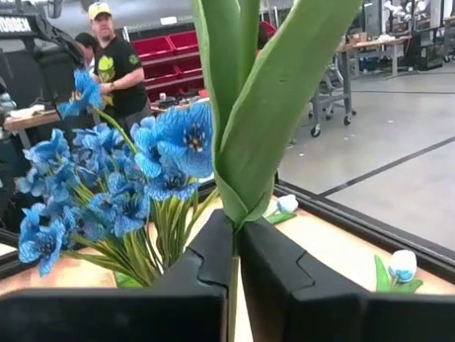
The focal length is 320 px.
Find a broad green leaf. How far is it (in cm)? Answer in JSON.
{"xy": [288, 69], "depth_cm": 8.2}
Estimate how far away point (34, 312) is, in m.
0.034
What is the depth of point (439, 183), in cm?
229.8
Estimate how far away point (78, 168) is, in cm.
26.5
